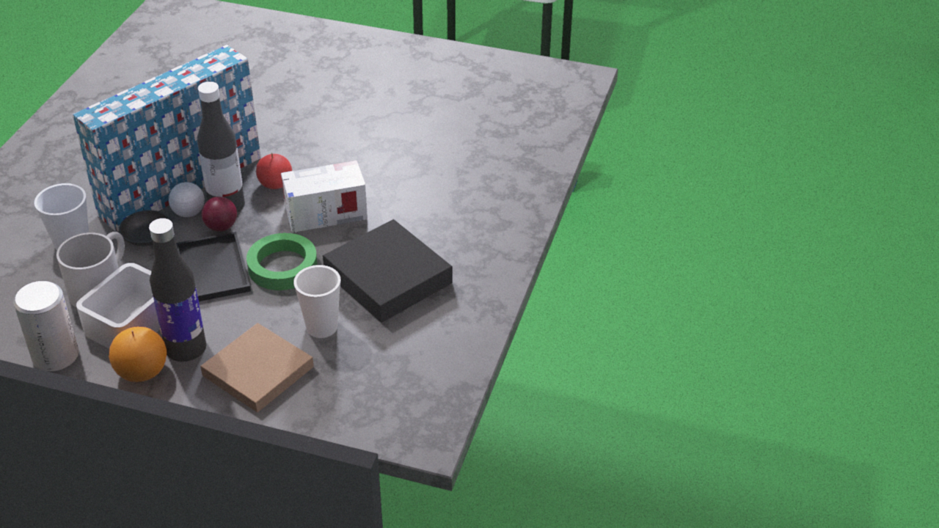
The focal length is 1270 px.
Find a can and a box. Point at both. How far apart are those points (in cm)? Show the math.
Can: at (46, 325), depth: about 175.6 cm
Box: at (324, 196), depth: about 201.9 cm
Gap in the image plane: about 40.4 cm
Depth gap = 201.9 - 175.6 = 26.3 cm
Total distance = sqrt(gap in the image plane^2 + depth gap^2) = sqrt(40.4^2 + 26.3^2) = 48.2 cm
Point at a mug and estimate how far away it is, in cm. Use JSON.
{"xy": [88, 256], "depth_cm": 194.3}
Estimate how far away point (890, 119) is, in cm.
387.7
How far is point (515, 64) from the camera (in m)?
2.422
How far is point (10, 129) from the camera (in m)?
3.822
